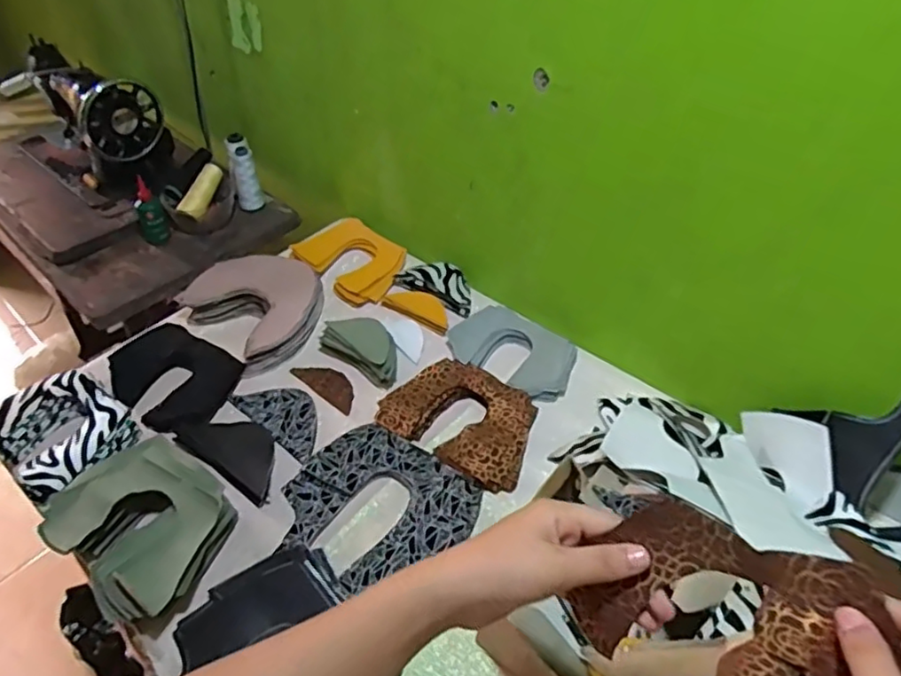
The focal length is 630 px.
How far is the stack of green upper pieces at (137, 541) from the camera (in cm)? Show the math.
Edge pixels: (89, 582), (215, 474)
Actual size ≈ 17.0 cm
Size in pixels = √((215 − 89)² + (582 − 474)²) = 166 px
Distance = focal length × actual size ÷ size in pixels = 630 × 17.0 ÷ 166 = 64.5 cm
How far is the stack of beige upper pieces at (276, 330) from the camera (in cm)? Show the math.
Edge pixels: (216, 264), (303, 346)
Actual size ≈ 17.2 cm
Size in pixels = √((303 − 216)² + (346 − 264)²) = 120 px
Distance = focal length × actual size ÷ size in pixels = 630 × 17.2 ÷ 120 = 90.3 cm
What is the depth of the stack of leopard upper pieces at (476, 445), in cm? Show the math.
Edge pixels: (380, 400), (517, 484)
Actual size ≈ 19.1 cm
Size in pixels = √((517 − 380)² + (484 − 400)²) = 161 px
Distance = focal length × actual size ÷ size in pixels = 630 × 19.1 ÷ 161 = 74.7 cm
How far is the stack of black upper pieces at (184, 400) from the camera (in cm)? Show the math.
Edge pixels: (115, 351), (211, 419)
Actual size ≈ 15.4 cm
Size in pixels = √((211 − 115)² + (419 − 351)²) = 118 px
Distance = focal length × actual size ÷ size in pixels = 630 × 15.4 ÷ 118 = 82.2 cm
